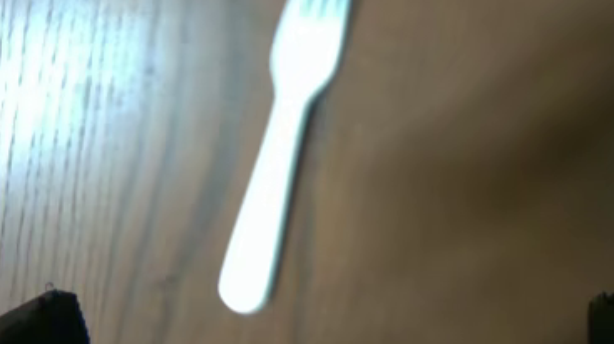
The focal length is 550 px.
the depth at point (559,313)?
A) 2224 millimetres B) 544 millimetres C) 1100 millimetres D) 269 millimetres
-> D) 269 millimetres
From where this photo was taken, how far away is point (387,96)?
A) 361 millimetres B) 111 millimetres C) 164 millimetres D) 244 millimetres
-> D) 244 millimetres
how far between point (387,96) and point (559,313)
A) 98 millimetres B) 140 millimetres C) 285 millimetres D) 200 millimetres
-> B) 140 millimetres
depth from camera for point (460,174)
A) 445 millimetres B) 252 millimetres C) 143 millimetres D) 81 millimetres
-> B) 252 millimetres
